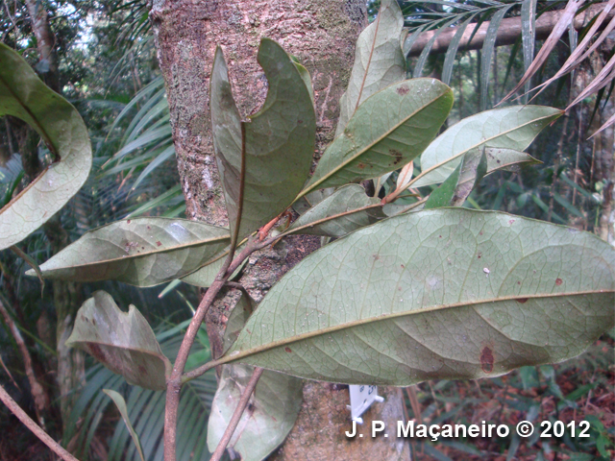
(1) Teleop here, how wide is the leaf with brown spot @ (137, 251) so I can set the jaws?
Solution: About 0.042 meters.
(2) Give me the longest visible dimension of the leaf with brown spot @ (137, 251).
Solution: About 0.130 meters.
